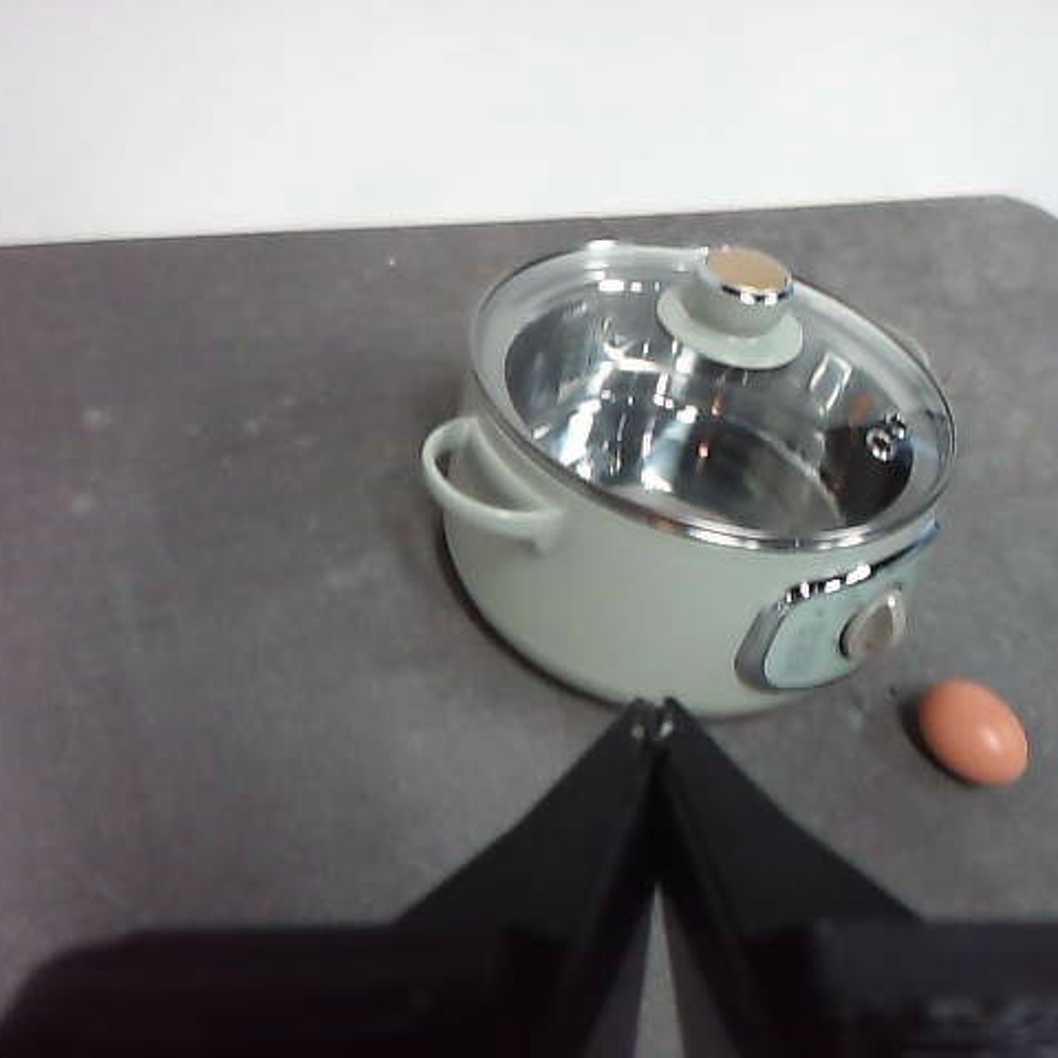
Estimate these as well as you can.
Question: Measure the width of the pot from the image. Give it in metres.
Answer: 0.211 m

